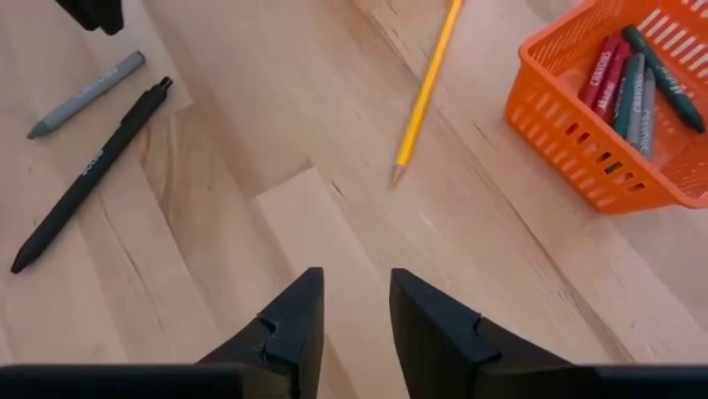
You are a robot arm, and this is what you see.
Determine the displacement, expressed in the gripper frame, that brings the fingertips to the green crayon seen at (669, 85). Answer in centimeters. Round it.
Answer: right: 21 cm, up: 5 cm and forward: 17 cm
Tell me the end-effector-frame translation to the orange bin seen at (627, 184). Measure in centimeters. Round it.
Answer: right: 14 cm, up: 0 cm and forward: 9 cm
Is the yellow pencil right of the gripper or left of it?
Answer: right
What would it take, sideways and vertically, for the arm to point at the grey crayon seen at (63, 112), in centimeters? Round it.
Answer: left: 18 cm and up: 3 cm
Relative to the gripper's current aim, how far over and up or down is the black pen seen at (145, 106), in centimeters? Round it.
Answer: left: 12 cm and up: 4 cm
